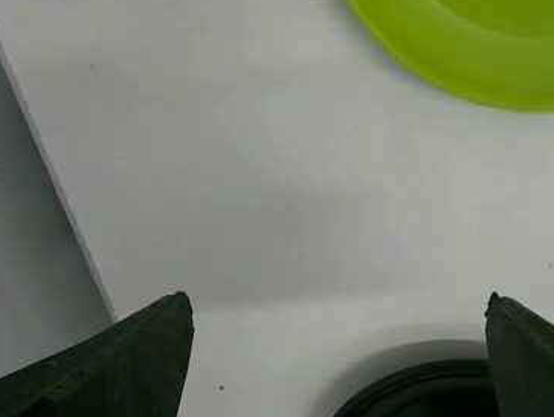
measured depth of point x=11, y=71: 26.3 cm
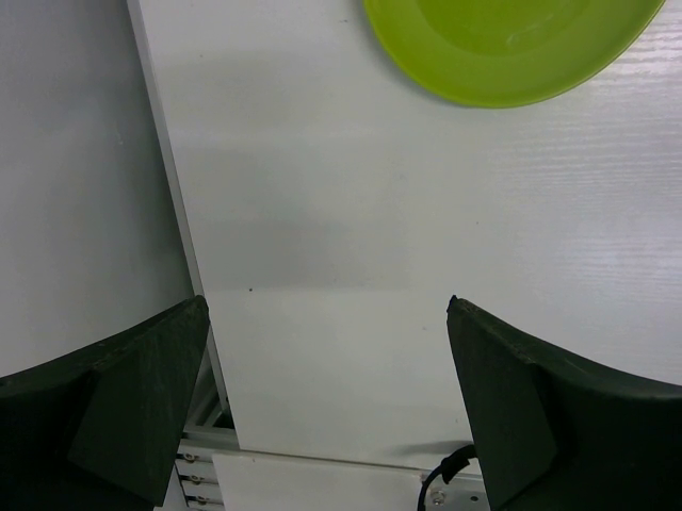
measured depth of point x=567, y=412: 6.9 cm
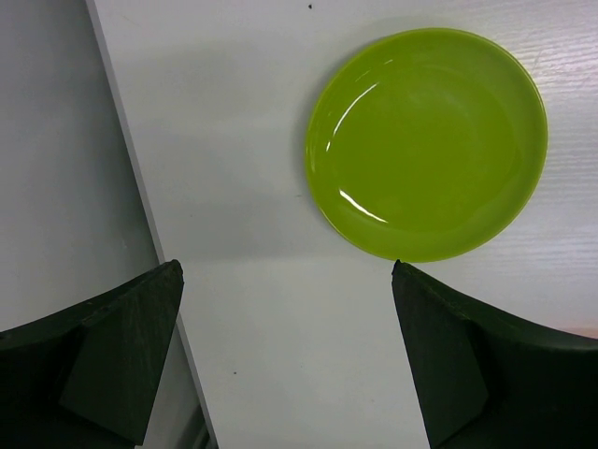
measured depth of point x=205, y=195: 28.9 cm
